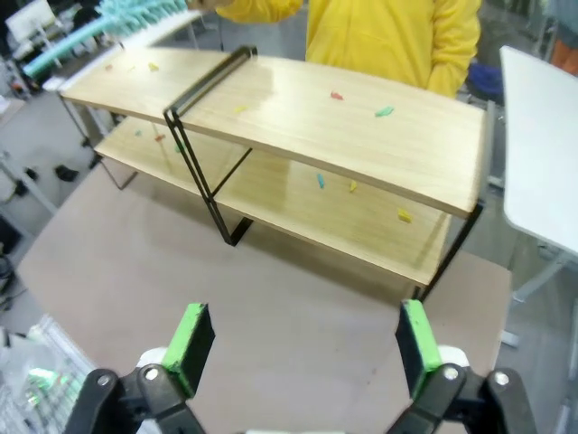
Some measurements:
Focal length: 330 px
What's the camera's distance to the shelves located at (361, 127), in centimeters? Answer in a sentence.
The estimated depth of the shelves located at (361, 127) from the camera is 38.6 cm.
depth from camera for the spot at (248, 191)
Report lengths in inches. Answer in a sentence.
The estimated depth of the spot at (248, 191) from the camera is 22.9 in.
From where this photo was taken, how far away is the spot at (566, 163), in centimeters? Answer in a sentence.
Seen from the camera, the spot at (566, 163) lies at a depth of 76.0 cm.
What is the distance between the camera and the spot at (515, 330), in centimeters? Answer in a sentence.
The depth of the spot at (515, 330) is 124.7 cm.
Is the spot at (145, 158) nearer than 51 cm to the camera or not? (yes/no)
no
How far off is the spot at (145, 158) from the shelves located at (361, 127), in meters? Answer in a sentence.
The distance separating the shelves located at (361, 127) and the spot at (145, 158) is roughly 0.497 m.
